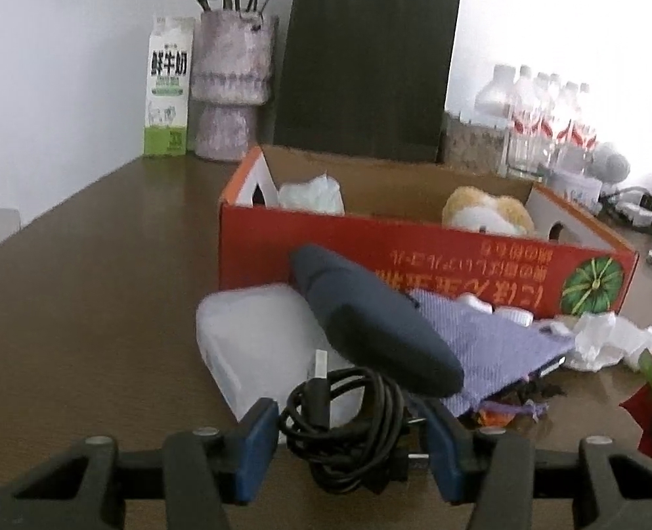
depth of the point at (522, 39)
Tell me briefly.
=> Close to 77.2 cm.
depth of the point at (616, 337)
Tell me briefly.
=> Close to 30.8 cm.
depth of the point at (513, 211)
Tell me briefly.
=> Close to 49.3 cm.
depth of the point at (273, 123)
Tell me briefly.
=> Close to 79.6 cm.
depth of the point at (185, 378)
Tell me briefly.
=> Close to 27.0 cm.
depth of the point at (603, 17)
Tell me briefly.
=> Close to 73.8 cm.
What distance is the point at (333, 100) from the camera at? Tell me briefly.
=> Approximately 72.8 cm.
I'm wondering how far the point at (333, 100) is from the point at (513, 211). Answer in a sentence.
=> That's roughly 35.9 cm.
